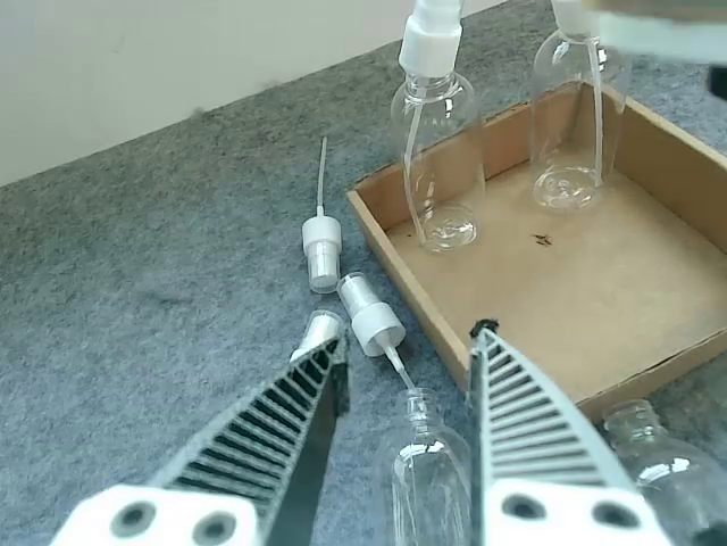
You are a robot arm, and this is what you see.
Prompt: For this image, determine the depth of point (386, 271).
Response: Approx. 28.1 centimeters.

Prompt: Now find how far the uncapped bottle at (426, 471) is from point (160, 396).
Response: Approx. 14.5 centimeters.

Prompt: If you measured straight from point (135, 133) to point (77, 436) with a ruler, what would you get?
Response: Approx. 25.7 centimeters.

